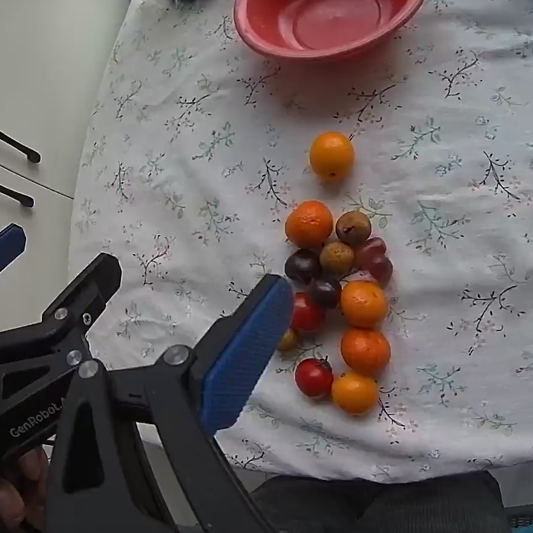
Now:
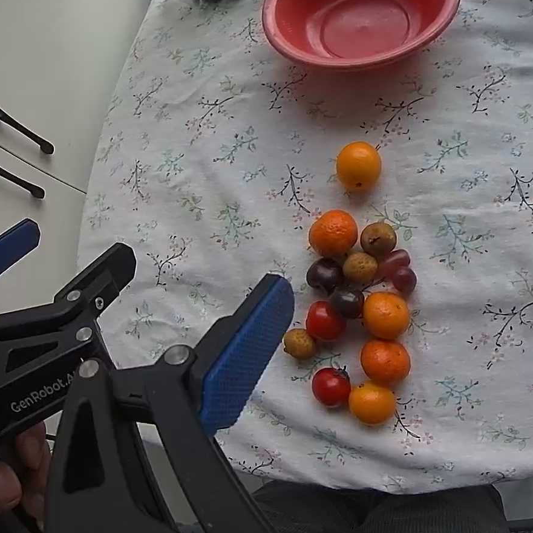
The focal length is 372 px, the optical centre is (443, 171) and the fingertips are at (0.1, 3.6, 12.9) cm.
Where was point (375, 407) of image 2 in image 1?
[358, 396]
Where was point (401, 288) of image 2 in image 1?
[378, 276]
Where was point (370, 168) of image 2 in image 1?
[343, 157]
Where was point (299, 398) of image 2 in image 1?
[284, 390]
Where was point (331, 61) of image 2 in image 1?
[303, 53]
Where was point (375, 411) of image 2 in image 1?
[358, 400]
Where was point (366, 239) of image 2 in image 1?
[341, 229]
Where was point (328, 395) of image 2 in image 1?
[312, 385]
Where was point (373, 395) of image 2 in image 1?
[355, 384]
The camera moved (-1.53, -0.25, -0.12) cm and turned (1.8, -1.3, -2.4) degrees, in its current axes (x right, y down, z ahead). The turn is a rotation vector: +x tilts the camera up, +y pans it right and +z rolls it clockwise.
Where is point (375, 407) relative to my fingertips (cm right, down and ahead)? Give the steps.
Match in image 1: (358, 396)
Lens distortion: too large to triangulate
Estimated depth ≈ 22.9 cm
Right of the camera ≈ -5.0 cm
Down from the camera ≈ 17.3 cm
Offset = (right, down, depth) - fingertips = (-5.0, 17.3, 22.9) - (0.1, 3.6, 12.9) = (-5.1, 13.7, 10.0) cm
Would the fingertips close on that exact spot? no
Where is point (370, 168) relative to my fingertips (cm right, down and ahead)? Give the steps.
Match in image 1: (343, 157)
Lens distortion: too large to triangulate
Estimated depth ≈ 29.2 cm
Right of the camera = (x - centre x) × depth / focal length = (370 - 443) × 29.2 / 372 = -5.7 cm
Down from the camera = (y - centre y) × depth / focal length = (168 - 171) × 29.2 / 372 = -0.2 cm
Offset = (right, down, depth) - fingertips = (-5.7, -0.2, 29.2) - (0.1, 3.6, 12.9) = (-5.8, -3.8, 16.3) cm
Would the fingertips close on that exact spot? no
